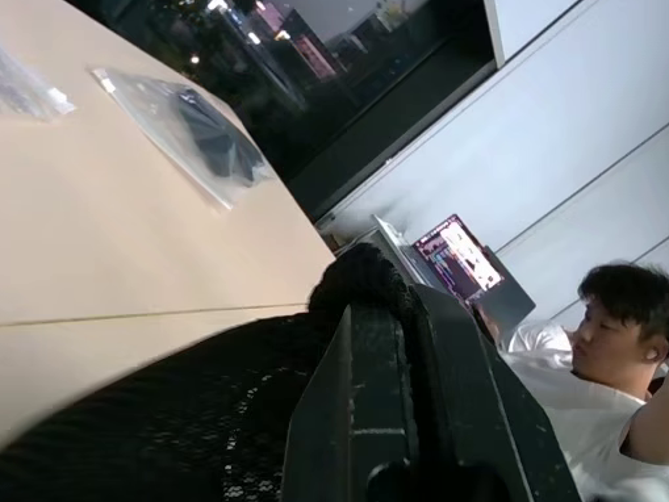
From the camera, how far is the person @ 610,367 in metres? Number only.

0.949

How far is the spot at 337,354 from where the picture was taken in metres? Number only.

0.070

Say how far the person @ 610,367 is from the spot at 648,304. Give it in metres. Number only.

0.137

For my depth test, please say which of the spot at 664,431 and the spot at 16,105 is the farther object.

spot at 664,431

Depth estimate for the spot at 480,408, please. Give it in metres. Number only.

0.061

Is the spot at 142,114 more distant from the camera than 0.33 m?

yes

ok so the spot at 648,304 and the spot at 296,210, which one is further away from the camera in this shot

spot at 648,304

